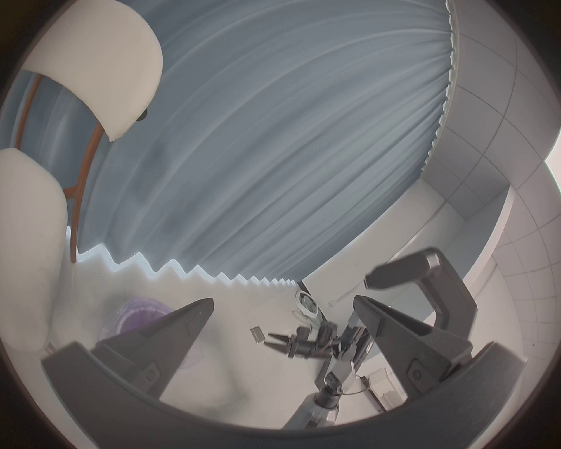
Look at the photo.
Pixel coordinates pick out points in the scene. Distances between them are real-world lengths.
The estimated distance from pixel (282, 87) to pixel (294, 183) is 42cm.
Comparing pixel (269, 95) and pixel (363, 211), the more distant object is pixel (363, 211).
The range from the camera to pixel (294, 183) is 72cm.
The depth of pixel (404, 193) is 210cm.
